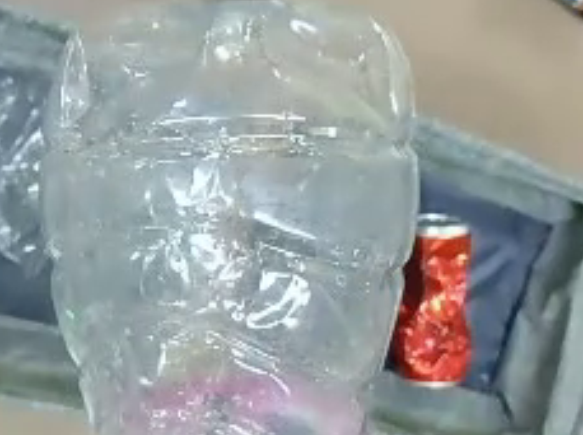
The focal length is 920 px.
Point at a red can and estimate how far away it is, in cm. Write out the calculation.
Position in the image: (434, 334)
Edge pixels: (431, 214), (431, 385)
Apparent size = 385 − 214 = 171 px
Real size ≈ 13.0 cm
Distance from the camera = focal length × real size / apparent size = 920 × 13.0 / 171 = 69.9 cm
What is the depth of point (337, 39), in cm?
11.1
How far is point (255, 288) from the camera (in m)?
0.107
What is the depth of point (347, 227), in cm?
10.7
